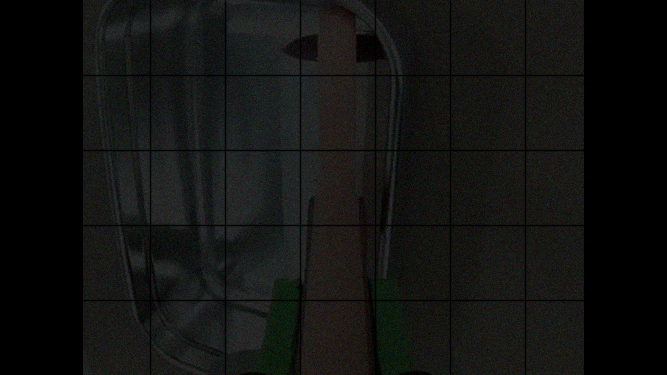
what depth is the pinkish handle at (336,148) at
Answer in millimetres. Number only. 167
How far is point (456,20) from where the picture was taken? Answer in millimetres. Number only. 219
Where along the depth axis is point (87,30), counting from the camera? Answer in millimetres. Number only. 291
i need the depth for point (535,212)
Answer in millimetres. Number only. 237
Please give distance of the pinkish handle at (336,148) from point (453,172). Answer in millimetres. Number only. 92
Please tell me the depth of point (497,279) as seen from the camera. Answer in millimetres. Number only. 256
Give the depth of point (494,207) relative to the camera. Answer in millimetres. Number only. 243
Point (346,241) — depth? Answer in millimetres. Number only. 147
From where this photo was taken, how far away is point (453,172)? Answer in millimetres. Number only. 245
